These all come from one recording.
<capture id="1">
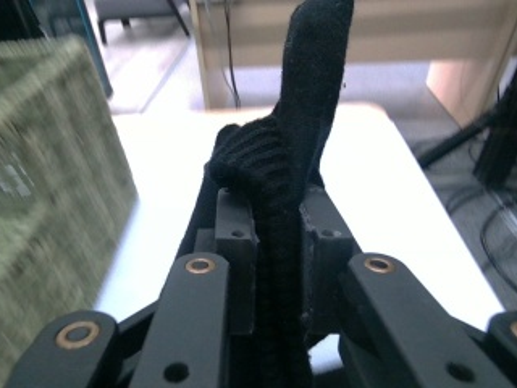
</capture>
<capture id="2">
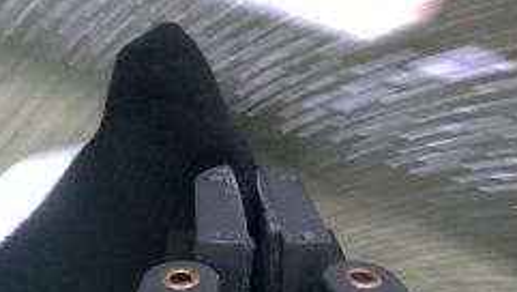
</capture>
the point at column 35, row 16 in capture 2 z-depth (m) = 0.2
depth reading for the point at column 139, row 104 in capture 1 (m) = 2.0
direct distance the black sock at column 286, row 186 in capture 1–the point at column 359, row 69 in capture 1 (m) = 2.3
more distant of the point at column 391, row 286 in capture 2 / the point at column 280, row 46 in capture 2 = point at column 280, row 46 in capture 2
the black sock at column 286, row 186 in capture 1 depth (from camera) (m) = 0.1
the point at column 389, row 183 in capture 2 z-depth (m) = 0.2
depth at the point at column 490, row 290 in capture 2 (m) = 0.2
